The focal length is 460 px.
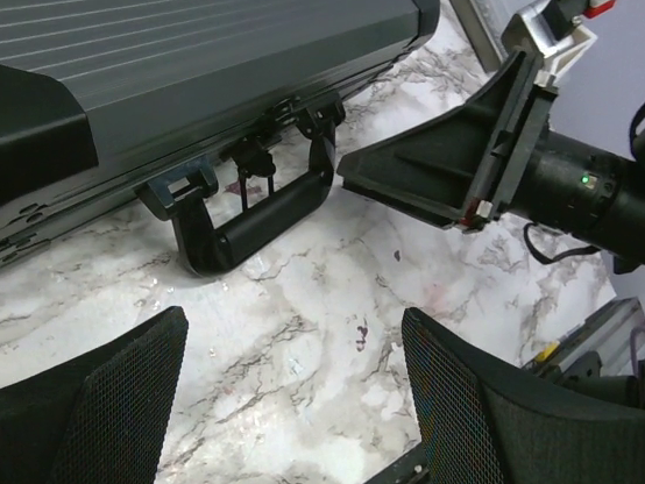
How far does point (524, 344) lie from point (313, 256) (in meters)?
0.28

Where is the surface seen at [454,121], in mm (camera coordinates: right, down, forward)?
(76, -69, 267)

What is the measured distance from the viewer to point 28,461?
6.5cm

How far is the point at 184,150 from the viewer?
0.20 m

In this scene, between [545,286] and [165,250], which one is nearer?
[165,250]

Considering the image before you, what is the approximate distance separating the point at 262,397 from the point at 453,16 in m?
0.54

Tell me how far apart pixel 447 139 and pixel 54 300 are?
22.6cm

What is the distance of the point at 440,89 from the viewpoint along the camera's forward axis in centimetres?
51.3

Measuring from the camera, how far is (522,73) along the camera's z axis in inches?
9.85

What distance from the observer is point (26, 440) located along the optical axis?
0.07 m

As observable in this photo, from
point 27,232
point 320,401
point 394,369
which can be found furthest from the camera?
point 394,369

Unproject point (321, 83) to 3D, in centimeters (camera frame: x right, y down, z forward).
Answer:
(0.0, -8.6, 25.1)

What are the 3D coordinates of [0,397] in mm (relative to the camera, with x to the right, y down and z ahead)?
(-56, 27, 77)

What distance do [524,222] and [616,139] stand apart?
0.858 ft

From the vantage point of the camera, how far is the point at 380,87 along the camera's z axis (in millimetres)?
438

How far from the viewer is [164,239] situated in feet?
0.84

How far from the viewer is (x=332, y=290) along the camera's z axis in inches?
12.75

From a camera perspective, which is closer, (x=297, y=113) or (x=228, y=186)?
(x=297, y=113)

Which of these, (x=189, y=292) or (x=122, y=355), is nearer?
(x=122, y=355)

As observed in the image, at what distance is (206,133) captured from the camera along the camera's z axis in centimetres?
19.7

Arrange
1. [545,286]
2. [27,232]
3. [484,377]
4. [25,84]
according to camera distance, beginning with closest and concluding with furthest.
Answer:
[484,377] → [25,84] → [27,232] → [545,286]

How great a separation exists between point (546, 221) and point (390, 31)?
14.9cm

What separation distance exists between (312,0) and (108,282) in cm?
17.4
